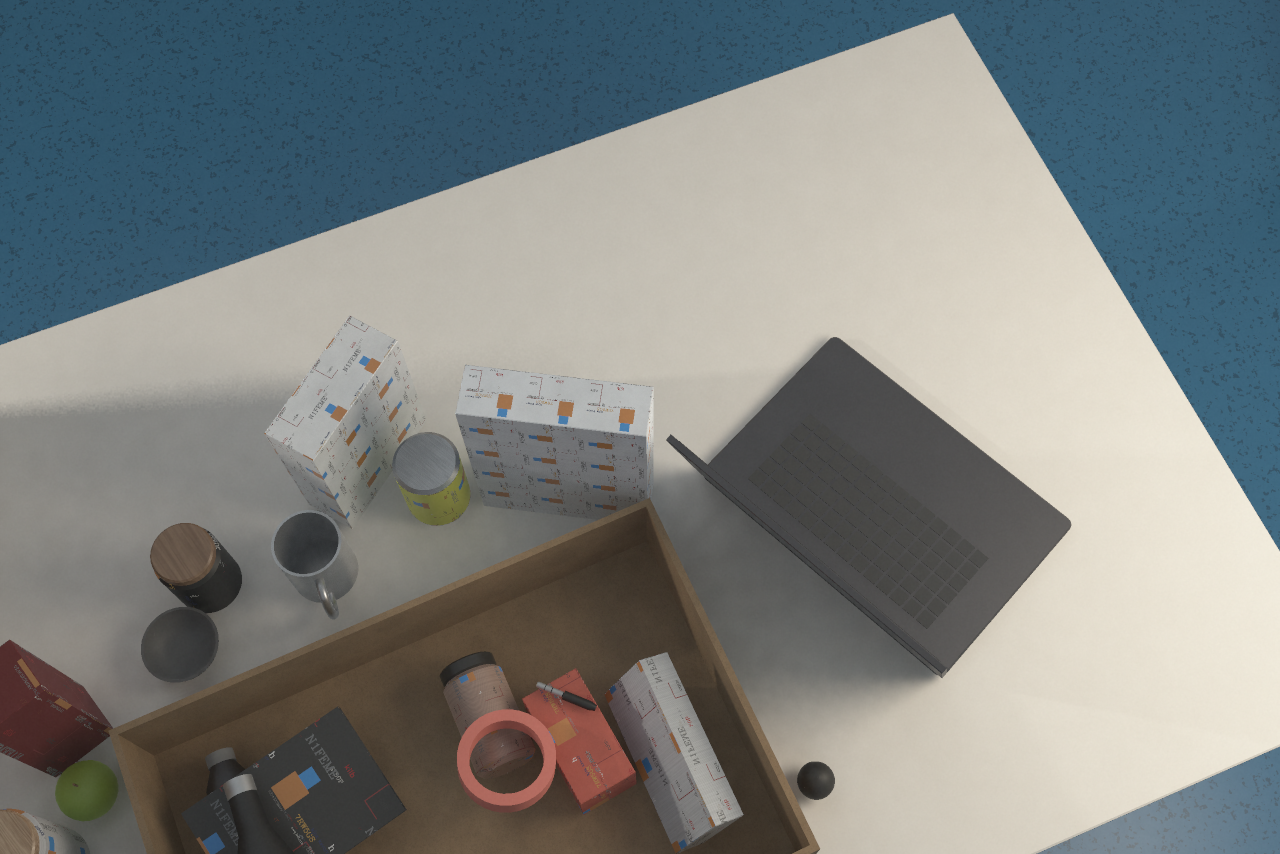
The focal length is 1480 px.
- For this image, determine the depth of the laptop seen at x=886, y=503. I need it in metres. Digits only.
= 1.69
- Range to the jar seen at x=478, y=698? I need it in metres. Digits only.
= 1.55
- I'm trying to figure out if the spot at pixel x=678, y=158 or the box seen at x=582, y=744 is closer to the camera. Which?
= box seen at x=582, y=744
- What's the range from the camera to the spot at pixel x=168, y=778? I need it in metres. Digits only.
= 1.58
